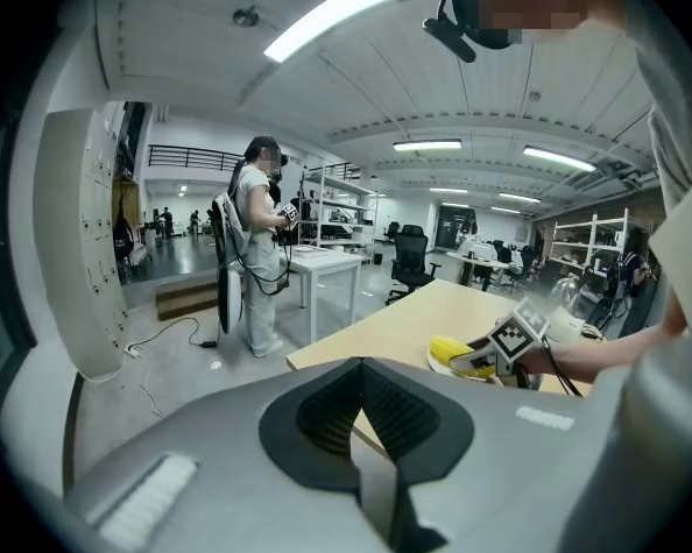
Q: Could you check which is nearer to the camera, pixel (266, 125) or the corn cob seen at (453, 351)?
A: corn cob seen at (453, 351)
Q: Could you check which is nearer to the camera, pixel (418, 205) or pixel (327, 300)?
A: pixel (327, 300)
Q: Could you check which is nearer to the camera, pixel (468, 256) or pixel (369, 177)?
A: pixel (468, 256)
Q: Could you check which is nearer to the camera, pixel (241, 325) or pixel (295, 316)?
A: pixel (241, 325)
